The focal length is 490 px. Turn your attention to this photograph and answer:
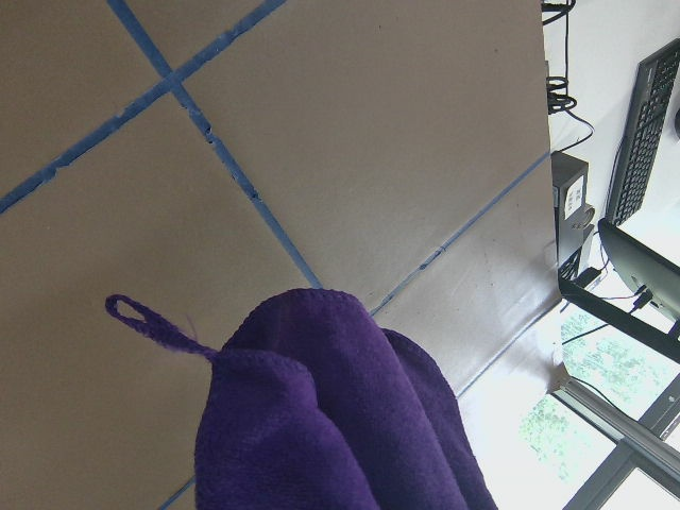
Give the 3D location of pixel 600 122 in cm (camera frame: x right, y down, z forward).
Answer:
(51.6, -26.8, 97.9)

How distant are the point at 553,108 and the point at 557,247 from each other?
1.078ft

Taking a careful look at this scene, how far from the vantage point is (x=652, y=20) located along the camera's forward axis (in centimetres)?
91.2

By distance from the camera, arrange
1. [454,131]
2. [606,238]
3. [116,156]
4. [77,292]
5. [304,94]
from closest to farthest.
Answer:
[116,156] < [77,292] < [304,94] < [454,131] < [606,238]

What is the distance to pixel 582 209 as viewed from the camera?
97.5cm

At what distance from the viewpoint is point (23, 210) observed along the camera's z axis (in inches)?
13.76

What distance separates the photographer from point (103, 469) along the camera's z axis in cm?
51.4

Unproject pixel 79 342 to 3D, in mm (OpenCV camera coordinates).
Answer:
(-225, 73, 426)

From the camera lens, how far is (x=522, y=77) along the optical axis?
1.990 feet

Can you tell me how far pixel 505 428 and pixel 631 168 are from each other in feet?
2.293

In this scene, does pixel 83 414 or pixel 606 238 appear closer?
pixel 83 414

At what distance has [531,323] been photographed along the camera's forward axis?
1010 millimetres

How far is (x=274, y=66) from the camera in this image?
1.343 feet

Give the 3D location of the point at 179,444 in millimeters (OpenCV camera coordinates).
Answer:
(-184, 213, 564)

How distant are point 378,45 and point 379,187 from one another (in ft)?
0.499

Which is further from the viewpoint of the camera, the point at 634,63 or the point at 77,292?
the point at 634,63

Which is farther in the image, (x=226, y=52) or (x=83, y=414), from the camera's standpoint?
(x=83, y=414)

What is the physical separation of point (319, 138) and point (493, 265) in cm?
43.7

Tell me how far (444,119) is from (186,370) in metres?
0.394

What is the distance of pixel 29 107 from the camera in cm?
32.2

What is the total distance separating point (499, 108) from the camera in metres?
0.610

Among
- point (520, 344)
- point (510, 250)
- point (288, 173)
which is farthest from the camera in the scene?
point (520, 344)

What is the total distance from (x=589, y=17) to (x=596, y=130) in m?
0.258
